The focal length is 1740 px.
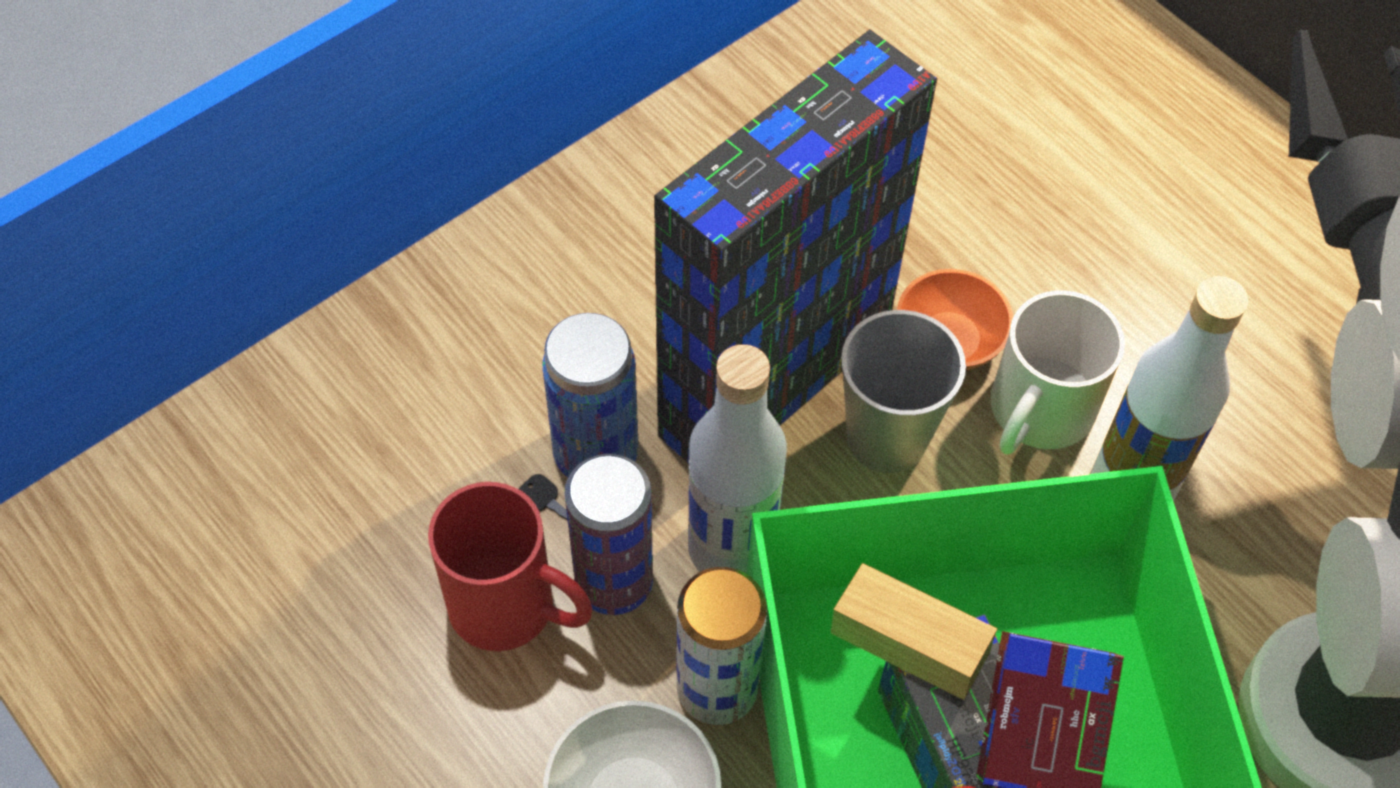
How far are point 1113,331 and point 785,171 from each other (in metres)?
0.31

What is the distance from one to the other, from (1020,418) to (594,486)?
0.30 metres

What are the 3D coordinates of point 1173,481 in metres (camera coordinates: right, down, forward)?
(0.316, 0.058, 1.161)

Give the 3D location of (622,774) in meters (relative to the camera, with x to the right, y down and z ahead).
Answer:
(-0.049, 0.241, 1.103)

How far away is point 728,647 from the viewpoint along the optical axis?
3.323 ft

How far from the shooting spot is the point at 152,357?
130.5 cm

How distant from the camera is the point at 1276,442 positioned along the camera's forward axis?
1.24 m

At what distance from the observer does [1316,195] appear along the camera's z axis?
3.577 feet

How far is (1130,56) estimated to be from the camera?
4.677ft

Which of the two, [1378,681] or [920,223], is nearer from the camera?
[1378,681]

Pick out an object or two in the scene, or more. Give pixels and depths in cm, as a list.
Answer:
- bottle [734,462]: 104.5 cm
- box [1049,715]: 100.0 cm

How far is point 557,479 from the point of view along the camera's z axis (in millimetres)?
1216

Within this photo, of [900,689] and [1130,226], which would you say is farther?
[1130,226]

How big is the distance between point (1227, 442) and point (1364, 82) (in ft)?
1.03

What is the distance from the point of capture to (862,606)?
3.473 ft

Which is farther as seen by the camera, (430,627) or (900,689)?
(430,627)

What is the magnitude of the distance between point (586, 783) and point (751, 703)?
0.12 meters

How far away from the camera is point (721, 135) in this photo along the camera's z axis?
1377 millimetres
